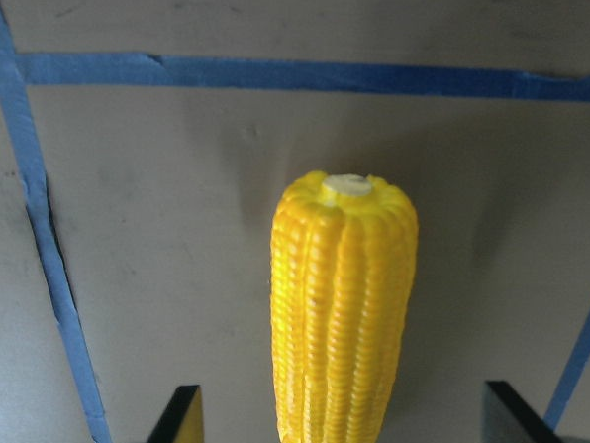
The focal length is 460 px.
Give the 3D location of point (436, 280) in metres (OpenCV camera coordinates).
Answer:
(0.061, 0.026, 0.196)

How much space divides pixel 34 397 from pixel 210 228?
5.43 inches

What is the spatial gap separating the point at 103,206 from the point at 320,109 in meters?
0.092

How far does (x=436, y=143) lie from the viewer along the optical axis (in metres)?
0.167

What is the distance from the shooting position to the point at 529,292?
0.654ft

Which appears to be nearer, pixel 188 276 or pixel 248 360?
pixel 188 276

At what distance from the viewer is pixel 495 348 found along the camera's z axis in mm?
215

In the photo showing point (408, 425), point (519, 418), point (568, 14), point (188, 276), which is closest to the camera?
point (519, 418)

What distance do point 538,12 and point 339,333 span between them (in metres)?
0.121

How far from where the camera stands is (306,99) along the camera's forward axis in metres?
0.160

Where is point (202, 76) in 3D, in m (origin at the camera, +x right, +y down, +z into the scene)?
(-0.031, -0.049, 0.156)

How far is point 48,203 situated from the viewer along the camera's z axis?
0.584 ft

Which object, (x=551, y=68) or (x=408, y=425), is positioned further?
(x=408, y=425)

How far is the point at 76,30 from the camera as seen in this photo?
0.149m

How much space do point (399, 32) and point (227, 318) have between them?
0.447 feet

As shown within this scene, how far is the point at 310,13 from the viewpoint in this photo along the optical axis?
146 mm

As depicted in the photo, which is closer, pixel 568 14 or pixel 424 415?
pixel 568 14

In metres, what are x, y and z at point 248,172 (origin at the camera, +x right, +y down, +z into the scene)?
(-0.017, -0.018, 0.173)

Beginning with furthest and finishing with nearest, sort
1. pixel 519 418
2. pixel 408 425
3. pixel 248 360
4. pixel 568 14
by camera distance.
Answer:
pixel 408 425
pixel 248 360
pixel 568 14
pixel 519 418

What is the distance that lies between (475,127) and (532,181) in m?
0.033

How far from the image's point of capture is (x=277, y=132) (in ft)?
0.542

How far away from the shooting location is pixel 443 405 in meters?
0.234

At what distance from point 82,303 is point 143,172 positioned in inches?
2.82
